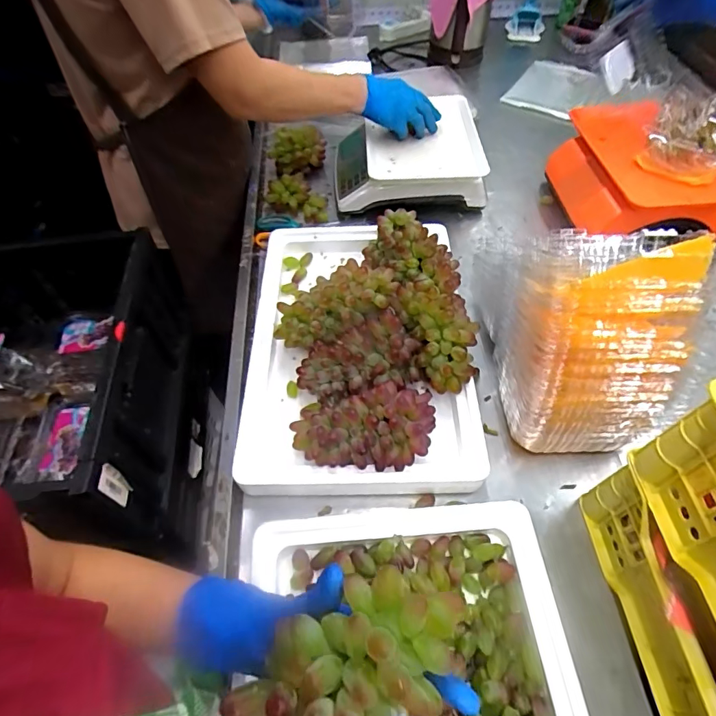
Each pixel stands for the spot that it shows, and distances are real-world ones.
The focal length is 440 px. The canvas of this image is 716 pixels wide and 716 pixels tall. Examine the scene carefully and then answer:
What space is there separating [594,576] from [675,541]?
151 mm

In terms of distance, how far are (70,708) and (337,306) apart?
1.573 ft

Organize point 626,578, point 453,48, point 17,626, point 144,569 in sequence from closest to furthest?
1. point 17,626
2. point 144,569
3. point 626,578
4. point 453,48

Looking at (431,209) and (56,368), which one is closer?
(56,368)

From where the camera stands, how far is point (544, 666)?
0.404m

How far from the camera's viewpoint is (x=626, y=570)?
471 millimetres

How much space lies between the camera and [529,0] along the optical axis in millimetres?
1149

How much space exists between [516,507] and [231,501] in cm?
32.7

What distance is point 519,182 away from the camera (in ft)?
3.028

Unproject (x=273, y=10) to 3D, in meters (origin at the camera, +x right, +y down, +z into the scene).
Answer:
(-0.174, -0.718, 0.912)

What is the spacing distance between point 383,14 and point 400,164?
774 millimetres

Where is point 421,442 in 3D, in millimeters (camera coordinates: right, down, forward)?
(70, 93, 485)

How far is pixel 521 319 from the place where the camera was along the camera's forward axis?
50.9 centimetres

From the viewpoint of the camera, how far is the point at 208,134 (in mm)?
705

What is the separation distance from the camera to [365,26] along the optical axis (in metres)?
1.264

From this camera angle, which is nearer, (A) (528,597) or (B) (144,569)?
(B) (144,569)

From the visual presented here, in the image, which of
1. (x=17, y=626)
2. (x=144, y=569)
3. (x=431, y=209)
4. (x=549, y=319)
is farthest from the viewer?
(x=431, y=209)

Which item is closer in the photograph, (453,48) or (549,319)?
(549,319)

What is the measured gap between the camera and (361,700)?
226 mm

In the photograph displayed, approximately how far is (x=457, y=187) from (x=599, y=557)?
611 millimetres

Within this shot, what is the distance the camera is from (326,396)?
563 mm

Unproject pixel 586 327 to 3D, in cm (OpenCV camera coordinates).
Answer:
(22.4, -3.0, 43.2)

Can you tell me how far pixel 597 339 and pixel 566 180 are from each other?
0.515 m
